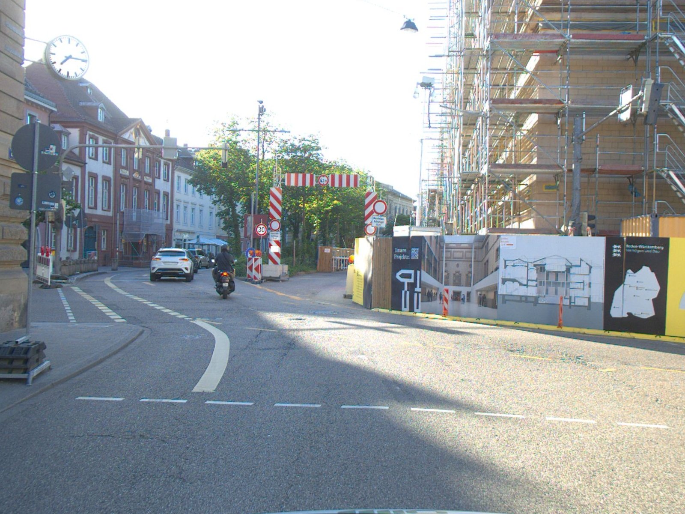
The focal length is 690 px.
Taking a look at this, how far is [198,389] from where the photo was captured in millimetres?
7877

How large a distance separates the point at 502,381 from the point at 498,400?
4.09ft

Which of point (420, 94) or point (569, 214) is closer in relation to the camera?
point (420, 94)

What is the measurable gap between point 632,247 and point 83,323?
1170 cm

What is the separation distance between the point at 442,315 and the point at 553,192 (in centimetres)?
897

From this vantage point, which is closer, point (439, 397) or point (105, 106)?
point (439, 397)

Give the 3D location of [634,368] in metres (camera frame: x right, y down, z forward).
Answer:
(4.21, 1.53, 9.89)

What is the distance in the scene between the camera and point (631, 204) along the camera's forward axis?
78.2 ft

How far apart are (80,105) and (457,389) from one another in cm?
5795

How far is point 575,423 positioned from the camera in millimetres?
6563

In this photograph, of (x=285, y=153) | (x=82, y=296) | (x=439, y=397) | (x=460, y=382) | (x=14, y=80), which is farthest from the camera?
(x=285, y=153)

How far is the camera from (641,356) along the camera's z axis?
11488 mm

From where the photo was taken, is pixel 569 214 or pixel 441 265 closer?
pixel 441 265

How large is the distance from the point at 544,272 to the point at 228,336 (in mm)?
7457

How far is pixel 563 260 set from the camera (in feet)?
51.2

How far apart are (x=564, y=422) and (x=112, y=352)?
6.95 metres

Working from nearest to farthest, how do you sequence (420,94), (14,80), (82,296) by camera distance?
(14,80) → (420,94) → (82,296)

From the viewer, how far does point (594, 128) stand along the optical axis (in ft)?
78.5

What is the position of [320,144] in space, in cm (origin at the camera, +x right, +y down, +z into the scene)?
(-168, -835, 5409)

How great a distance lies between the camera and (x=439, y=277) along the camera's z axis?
17.9m

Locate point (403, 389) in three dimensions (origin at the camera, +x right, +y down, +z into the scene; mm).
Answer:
(707, 1451, 7962)

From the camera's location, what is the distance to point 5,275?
502 inches

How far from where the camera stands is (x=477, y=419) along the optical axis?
6.57m
